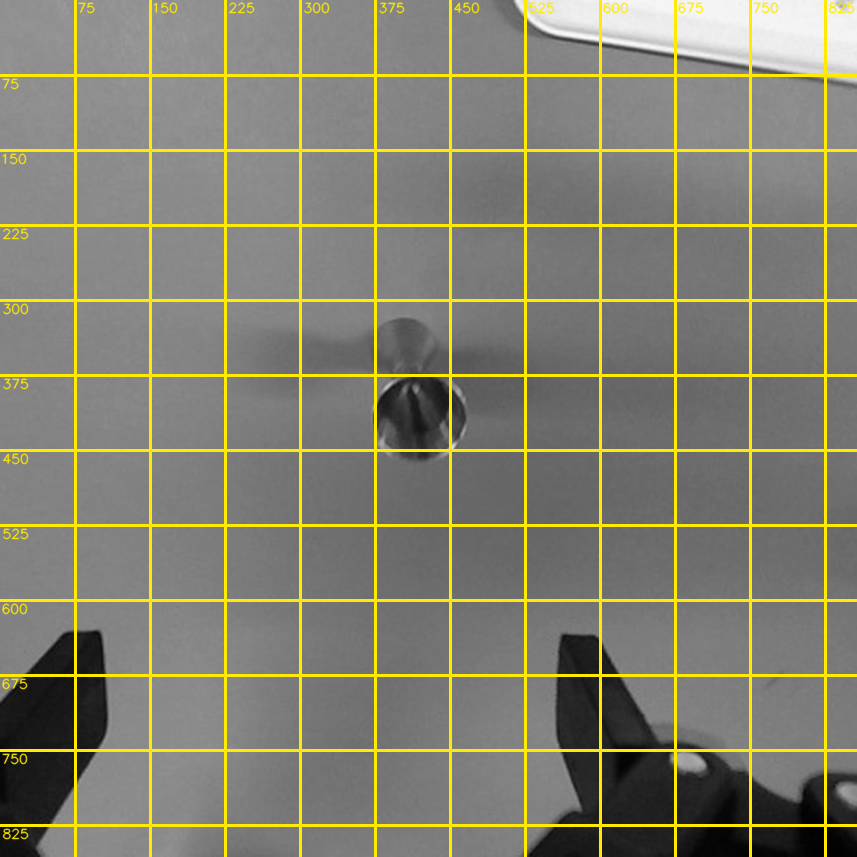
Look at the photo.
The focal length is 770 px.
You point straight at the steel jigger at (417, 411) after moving 29 mm right and 31 mm up.
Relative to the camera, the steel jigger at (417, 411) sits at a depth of 386 mm.
